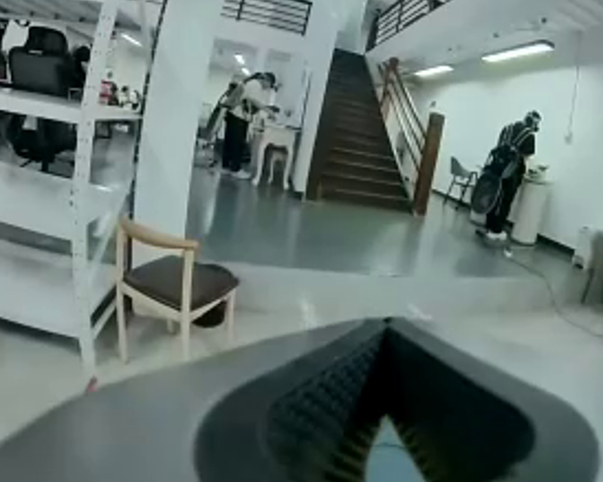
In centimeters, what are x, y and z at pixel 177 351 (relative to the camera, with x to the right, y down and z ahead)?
(-56.8, 50.7, 154.5)

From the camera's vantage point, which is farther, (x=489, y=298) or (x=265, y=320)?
(x=489, y=298)

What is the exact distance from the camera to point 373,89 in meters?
4.20

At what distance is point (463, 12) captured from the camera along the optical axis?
270.3cm

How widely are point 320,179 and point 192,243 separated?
8.709ft

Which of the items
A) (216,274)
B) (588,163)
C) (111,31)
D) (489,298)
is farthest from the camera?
(588,163)

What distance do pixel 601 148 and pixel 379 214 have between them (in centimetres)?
235.9

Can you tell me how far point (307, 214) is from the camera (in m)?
2.91

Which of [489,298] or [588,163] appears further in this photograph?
[588,163]

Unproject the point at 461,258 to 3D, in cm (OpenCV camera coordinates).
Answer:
(121.6, 17.7, 239.7)

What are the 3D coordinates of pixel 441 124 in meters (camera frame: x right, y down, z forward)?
(1.557, -1.290, 3.323)

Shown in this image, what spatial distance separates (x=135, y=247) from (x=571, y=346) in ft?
8.43

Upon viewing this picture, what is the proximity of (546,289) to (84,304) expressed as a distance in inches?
111.34

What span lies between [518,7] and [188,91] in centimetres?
297.1

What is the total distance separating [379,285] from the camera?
1951 mm

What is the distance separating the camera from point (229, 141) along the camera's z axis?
380.2 centimetres

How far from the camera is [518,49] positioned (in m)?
2.66

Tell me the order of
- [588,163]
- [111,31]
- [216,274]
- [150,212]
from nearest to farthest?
[111,31] < [216,274] < [150,212] < [588,163]

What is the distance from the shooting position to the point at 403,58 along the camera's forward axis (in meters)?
4.01

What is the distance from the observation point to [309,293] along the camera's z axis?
1.92 metres

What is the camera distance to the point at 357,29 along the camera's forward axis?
4611mm

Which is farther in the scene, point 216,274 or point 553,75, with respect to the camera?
point 553,75

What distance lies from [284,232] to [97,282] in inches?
47.44
